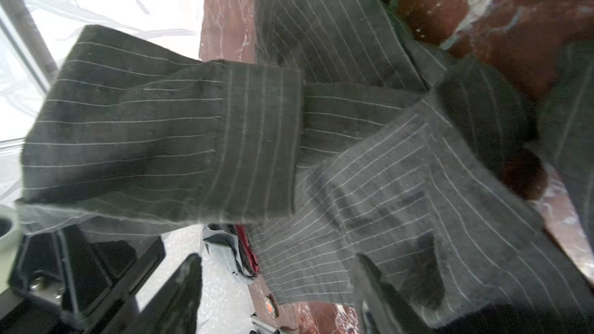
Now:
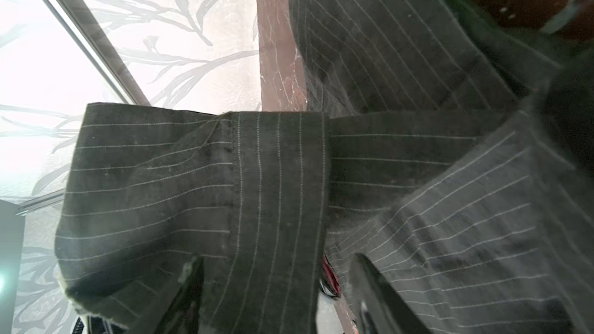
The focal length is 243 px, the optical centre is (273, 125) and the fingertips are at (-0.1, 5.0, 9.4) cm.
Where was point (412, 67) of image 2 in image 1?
[358, 60]
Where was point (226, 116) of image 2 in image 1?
[220, 62]
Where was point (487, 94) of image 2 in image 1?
[407, 84]
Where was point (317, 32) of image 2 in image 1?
[281, 19]
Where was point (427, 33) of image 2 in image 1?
[372, 35]
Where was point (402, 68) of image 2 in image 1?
[350, 60]
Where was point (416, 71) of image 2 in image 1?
[360, 64]
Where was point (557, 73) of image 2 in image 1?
[445, 73]
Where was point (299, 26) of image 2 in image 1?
[265, 11]
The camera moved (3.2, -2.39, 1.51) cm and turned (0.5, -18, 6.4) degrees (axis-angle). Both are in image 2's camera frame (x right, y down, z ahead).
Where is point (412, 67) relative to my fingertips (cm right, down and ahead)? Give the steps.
In image 1: (358, 60)
Lens distortion: small
Corrected for the turn = (358, 60) rotated by (-0.5, 18, -6.4) degrees = (447, 35)
Parallax in x = 447 − 412 = 35 px
Pixels from centre = 447 − 273 = 174 px
Depth = (focal length × move right − pixels from centre × move ahead) ÷ parallax = (243 × 3.2 − 174 × 1.51) ÷ 35 = (777.6 − 262.74) ÷ 35 = 514.86 ÷ 35 = 14.7 cm
Right of the camera ≈ 8.4 cm
Down from the camera ≈ -3.3 cm
From the fingertips = (right, down, depth) − fingertips = (8.4, -3.3, 14.7) − (-0.1, 5.0, 9.4) = (8.5, -8.3, 5.3) cm
Between the fingers? no
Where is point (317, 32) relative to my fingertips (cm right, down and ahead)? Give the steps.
In image 1: (281, 19)
Lens distortion: small
Corrected for the turn = (281, 19) rotated by (-0.5, 18, -6.4) degrees = (348, 11)
Parallax in x = 348 − 317 = 31 px
Pixels from centre = 348 − 273 = 75 px
Depth = (focal length × move right − pixels from centre × move ahead) ÷ parallax = (243 × 3.2 − 75 × 1.51) ÷ 31 = (777.6 − 113.25) ÷ 31 = 664.35 ÷ 31 = 21.4 cm
Right of the camera ≈ 3.8 cm
Down from the camera ≈ -7.8 cm
From the fingertips = (right, down, depth) − fingertips = (3.8, -7.8, 21.4) − (-0.1, 5.0, 9.4) = (3.9, -12.8, 12.0) cm
Between the fingers? no
